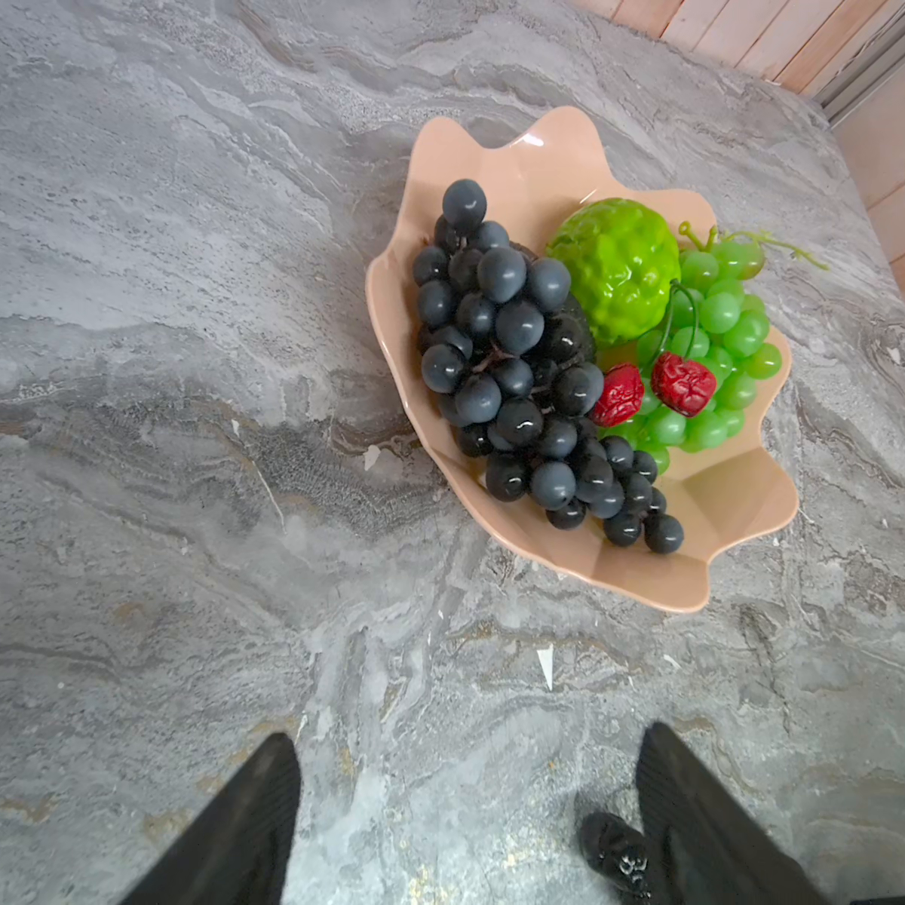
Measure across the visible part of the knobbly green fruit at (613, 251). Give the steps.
Actual size ≈ 6.8 cm
Edge pixels: (588, 206), (656, 325)
Apparent size = √((656 - 588)² + (325 - 206)²) = 137 px
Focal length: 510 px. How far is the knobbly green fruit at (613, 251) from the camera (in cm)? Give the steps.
Distance from the camera = focal length × actual size / apparent size = 510 × 6.8 / 137 = 25.3 cm
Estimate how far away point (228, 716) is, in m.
0.198
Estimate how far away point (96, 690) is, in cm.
18.4
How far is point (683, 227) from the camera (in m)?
0.296
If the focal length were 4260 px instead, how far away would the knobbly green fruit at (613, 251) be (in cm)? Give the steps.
Distance from the camera = focal length × actual size / apparent size = 4260 × 6.8 / 137 = 211.4 cm
